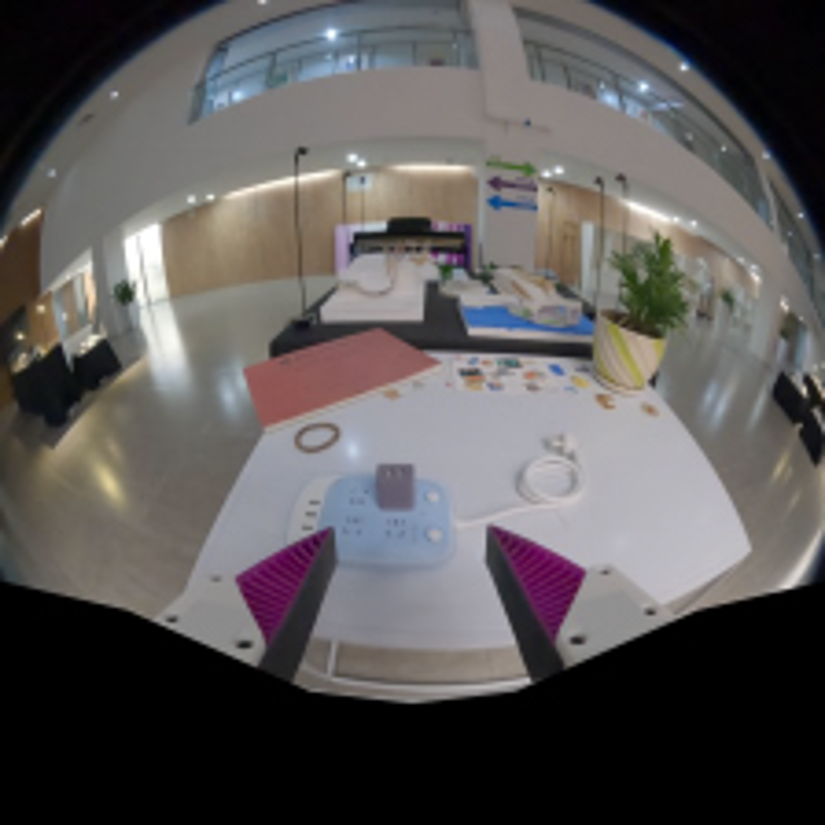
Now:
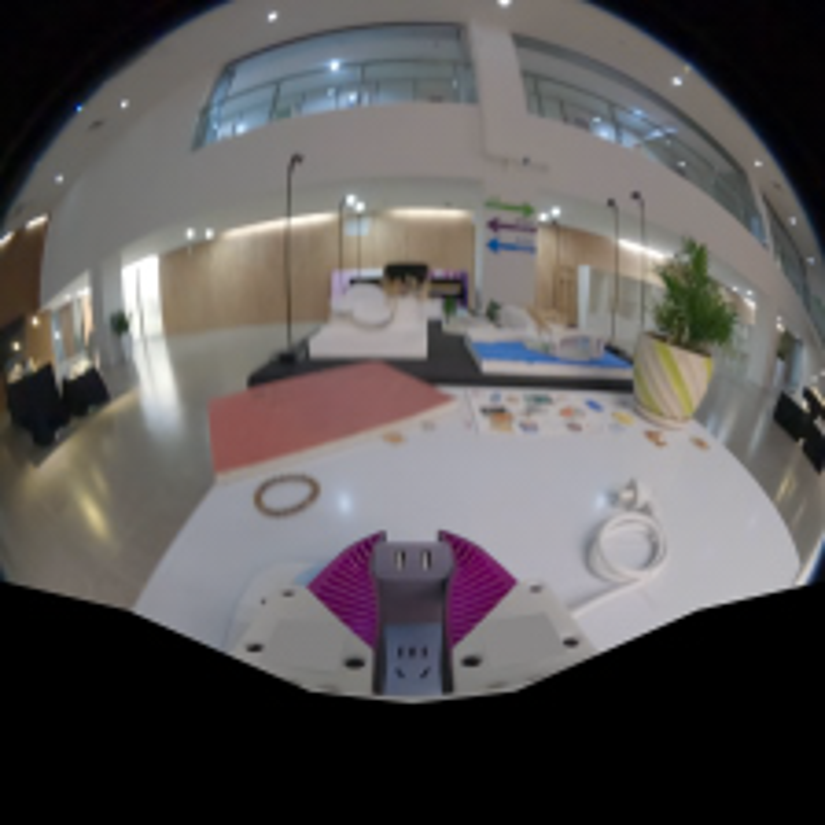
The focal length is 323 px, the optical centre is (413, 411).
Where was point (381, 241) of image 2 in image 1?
[384, 195]
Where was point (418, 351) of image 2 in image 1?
[415, 316]
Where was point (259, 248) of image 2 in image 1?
[261, 206]
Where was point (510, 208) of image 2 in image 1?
[511, 167]
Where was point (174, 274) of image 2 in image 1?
[177, 237]
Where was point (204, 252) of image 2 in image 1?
[206, 213]
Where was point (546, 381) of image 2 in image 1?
[522, 345]
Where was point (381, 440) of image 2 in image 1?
[382, 395]
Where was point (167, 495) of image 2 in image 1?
[188, 452]
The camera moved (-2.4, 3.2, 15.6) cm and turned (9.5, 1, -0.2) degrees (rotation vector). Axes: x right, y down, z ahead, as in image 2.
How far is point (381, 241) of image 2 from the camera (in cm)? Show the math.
Same point in image 1: (384, 195)
Lens distortion: too large to triangulate
Estimated depth ≈ 487.4 cm
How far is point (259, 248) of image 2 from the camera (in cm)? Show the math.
Same point in image 1: (261, 206)
Lens distortion: too large to triangulate
Estimated depth ≈ 469.3 cm
